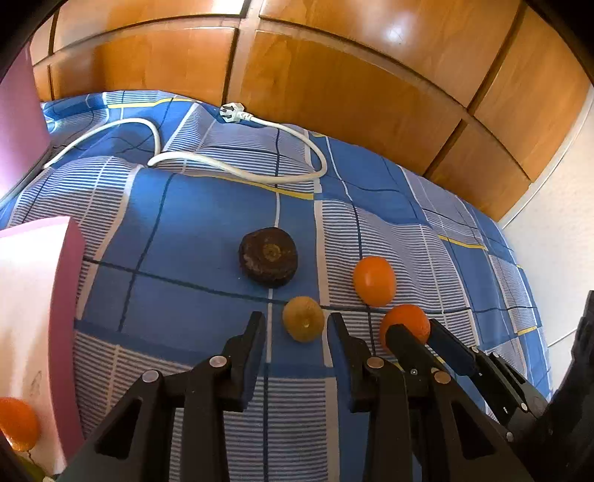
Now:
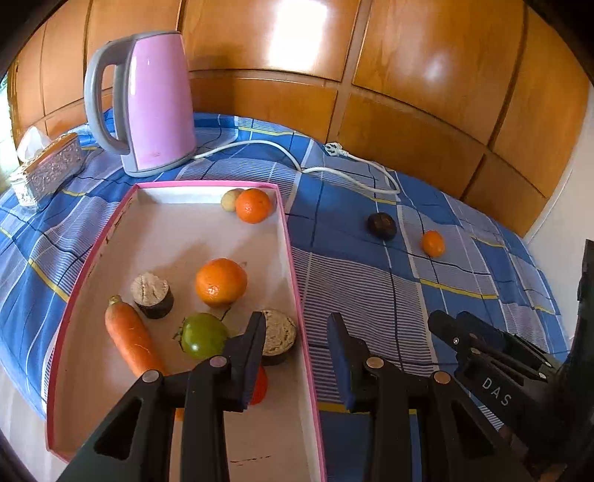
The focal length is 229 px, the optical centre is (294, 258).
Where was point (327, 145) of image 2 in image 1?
[222, 108]
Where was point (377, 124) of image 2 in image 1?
[298, 70]
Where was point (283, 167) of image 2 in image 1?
[117, 164]
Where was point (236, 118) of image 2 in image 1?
[105, 94]
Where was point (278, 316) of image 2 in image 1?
out of view
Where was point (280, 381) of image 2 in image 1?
out of view
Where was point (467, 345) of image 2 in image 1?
on the gripper
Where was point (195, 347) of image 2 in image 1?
out of view
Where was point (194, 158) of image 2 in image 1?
[43, 167]
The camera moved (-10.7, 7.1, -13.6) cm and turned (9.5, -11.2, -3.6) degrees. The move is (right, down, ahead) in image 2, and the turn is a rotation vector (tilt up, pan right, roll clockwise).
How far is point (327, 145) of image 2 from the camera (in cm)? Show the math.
Match in image 1: (222, 108)
Lens distortion: too large to triangulate
Depth by eye ≈ 45.4 cm
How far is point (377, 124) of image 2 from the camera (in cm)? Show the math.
Match in image 1: (298, 70)
Lens distortion: too large to triangulate
Depth by eye ≈ 40.7 cm
